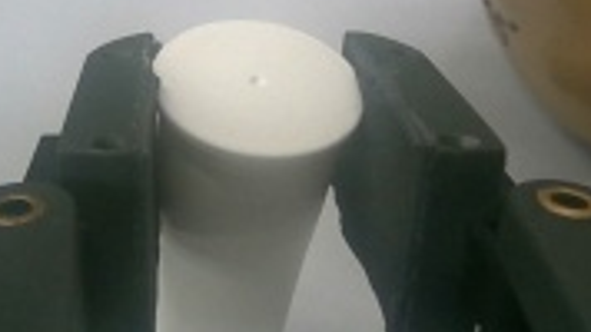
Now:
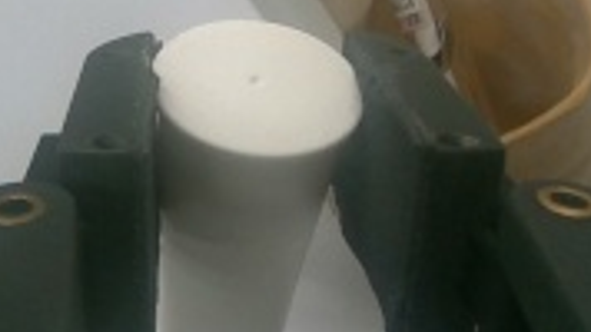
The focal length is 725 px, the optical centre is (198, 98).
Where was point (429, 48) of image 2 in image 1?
out of view
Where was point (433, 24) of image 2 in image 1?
out of view
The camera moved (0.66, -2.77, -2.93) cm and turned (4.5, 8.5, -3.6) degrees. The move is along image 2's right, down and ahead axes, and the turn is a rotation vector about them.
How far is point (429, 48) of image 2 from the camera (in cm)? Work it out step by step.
In image 1: out of view, so can't triangulate
Depth by eye: about 17.3 cm
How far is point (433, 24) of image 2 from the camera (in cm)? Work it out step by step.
In image 1: out of view, so can't triangulate
Depth by eye: about 17.4 cm
